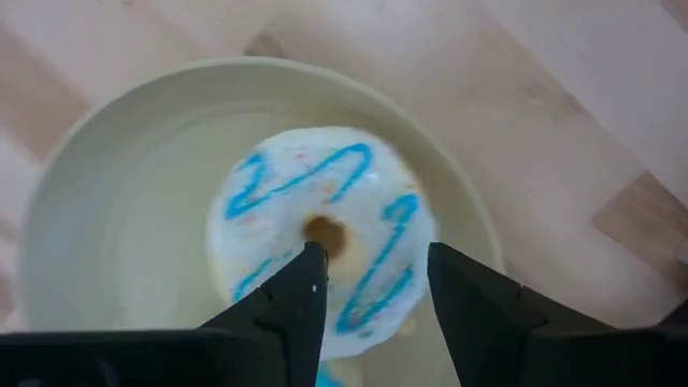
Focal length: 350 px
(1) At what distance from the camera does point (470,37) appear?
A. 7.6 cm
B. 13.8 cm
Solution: B.
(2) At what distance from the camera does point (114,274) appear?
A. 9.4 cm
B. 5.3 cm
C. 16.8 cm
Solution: C.
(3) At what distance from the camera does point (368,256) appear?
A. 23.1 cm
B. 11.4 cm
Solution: B.
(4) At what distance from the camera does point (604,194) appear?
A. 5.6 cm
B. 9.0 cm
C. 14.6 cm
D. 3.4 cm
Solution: C.
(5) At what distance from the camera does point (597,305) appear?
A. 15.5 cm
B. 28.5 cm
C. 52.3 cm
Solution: A.
